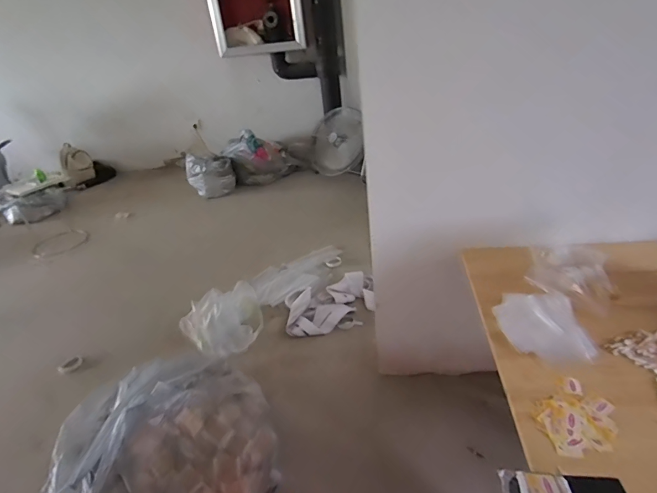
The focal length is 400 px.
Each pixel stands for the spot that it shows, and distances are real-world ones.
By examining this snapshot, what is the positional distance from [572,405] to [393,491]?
25.09 inches

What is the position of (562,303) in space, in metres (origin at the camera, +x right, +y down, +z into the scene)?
(0.538, 0.132, 0.932)

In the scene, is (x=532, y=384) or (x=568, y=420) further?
(x=532, y=384)

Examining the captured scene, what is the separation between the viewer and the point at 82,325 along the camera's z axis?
2.235 metres

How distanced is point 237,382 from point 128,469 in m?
0.417

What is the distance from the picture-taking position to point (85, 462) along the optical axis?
1068 mm

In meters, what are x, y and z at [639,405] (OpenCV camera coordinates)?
(0.565, 0.289, 0.737)

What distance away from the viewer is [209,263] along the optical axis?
9.407ft

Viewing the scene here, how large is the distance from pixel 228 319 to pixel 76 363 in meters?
0.699

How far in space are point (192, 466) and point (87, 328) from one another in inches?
57.78

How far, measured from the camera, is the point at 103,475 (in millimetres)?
1125

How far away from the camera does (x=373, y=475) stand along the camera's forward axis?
3.940 feet

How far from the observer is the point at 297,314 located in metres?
1.874

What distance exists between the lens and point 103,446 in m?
1.105

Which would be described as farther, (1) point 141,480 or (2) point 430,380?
(2) point 430,380

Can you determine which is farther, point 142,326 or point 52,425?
point 142,326

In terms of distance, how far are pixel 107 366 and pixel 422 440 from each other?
1.625 m

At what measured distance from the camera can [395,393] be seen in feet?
4.696

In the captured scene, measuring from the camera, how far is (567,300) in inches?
37.00

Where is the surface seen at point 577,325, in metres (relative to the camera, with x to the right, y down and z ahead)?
(0.543, 0.172, 0.884)

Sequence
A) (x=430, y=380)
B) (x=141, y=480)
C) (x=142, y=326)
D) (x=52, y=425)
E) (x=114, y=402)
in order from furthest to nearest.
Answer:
(x=142, y=326) > (x=52, y=425) > (x=430, y=380) > (x=114, y=402) > (x=141, y=480)

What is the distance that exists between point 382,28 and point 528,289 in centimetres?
79.3

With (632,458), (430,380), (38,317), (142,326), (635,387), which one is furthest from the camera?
(142,326)
